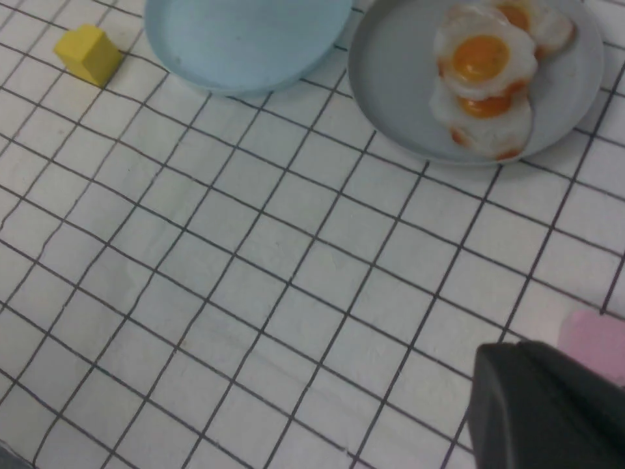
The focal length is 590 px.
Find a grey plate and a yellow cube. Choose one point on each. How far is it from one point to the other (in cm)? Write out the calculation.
Grey plate: pixel (392, 69), depth ≈ 48.2 cm
Yellow cube: pixel (88, 54), depth ≈ 50.9 cm
Gap in the image plane ≈ 25.7 cm
Depth gap = 50.9 − 48.2 = 2.7 cm
Straight-line distance = √(gap in the image plane² + depth gap²) = √(25.7² + 2.7²) = 25.8 cm
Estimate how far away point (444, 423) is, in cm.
37.8
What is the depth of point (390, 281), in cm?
42.0
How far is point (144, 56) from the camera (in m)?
0.540
